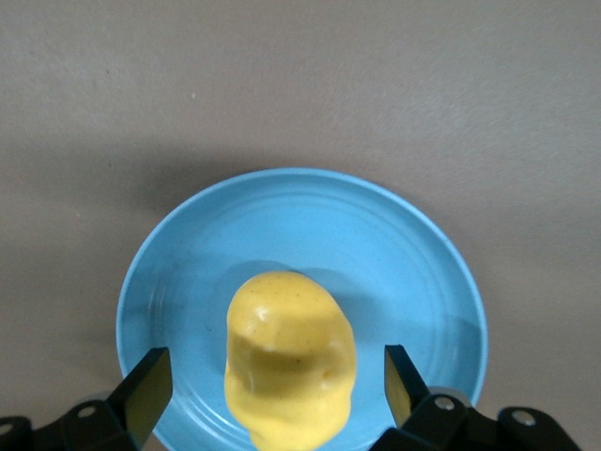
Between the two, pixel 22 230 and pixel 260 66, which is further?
pixel 22 230

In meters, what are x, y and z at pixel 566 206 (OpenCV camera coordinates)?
(0.137, -0.011, 0.187)

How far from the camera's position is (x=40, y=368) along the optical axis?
23.0cm

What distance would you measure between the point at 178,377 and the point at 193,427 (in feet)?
0.111

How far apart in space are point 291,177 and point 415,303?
92mm

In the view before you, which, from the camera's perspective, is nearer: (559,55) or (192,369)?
(559,55)

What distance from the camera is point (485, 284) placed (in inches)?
7.80

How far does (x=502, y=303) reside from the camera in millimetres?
199

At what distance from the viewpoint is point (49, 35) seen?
0.191 meters

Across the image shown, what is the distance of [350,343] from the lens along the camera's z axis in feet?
0.567

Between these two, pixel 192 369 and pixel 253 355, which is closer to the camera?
pixel 253 355

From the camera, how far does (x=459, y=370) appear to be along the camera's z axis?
0.611 ft

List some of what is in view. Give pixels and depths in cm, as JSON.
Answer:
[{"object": "lumpy yellow potato", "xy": [289, 357], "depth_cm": 16.0}]

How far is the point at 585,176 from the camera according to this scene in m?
0.184

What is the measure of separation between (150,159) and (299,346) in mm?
128

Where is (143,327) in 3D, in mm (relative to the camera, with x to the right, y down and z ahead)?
(-89, 56, 202)

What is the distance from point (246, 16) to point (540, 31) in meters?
0.144

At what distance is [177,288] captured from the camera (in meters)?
0.200
